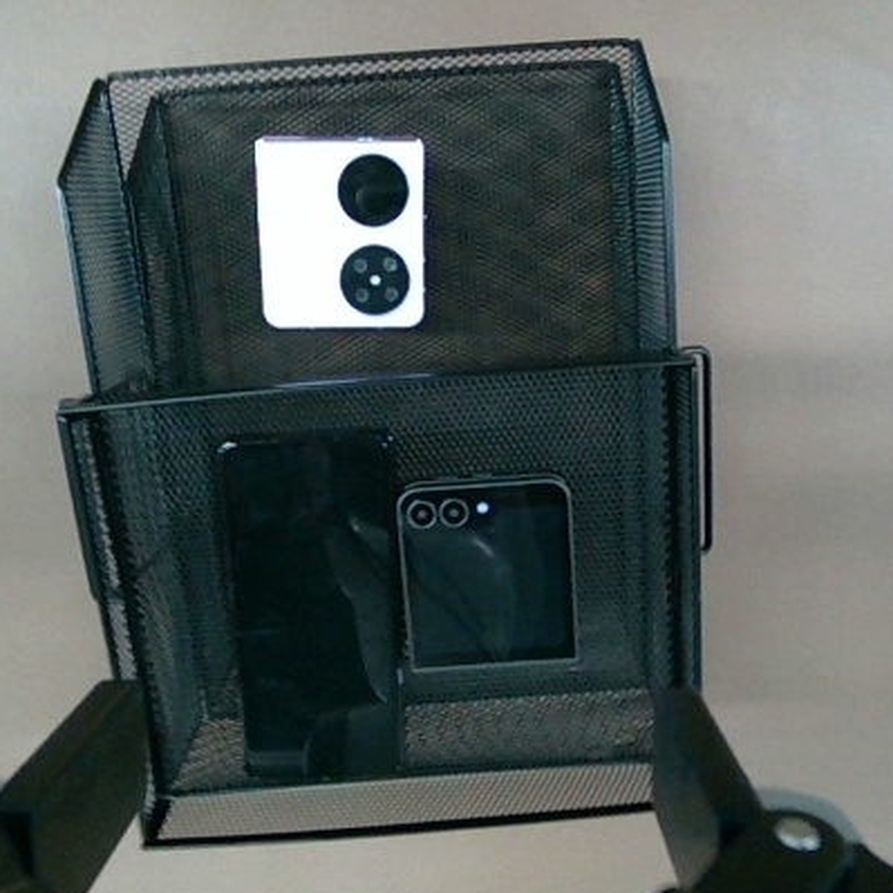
[request] gripper pushed 0.088 metres where it points... still short of the phone located at 312,551? Format: JSON
[reply] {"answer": true}
[request] Left of the end effector or right of it, where's the phone located at 312,551? Format: JSON
[reply] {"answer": "left"}
